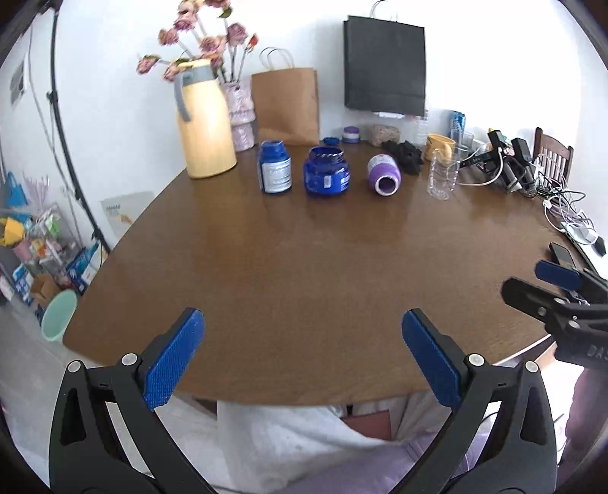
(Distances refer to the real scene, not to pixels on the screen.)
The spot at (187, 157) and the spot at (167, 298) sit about 408 mm from each other.
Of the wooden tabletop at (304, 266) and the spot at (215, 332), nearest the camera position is the spot at (215, 332).
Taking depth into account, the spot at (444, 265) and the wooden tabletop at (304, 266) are 196 mm apart.
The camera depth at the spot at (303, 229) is 356 mm.
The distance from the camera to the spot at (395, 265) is 287 mm.
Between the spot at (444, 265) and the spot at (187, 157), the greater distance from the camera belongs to the spot at (187, 157).
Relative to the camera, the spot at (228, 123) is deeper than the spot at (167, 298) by 281 mm.
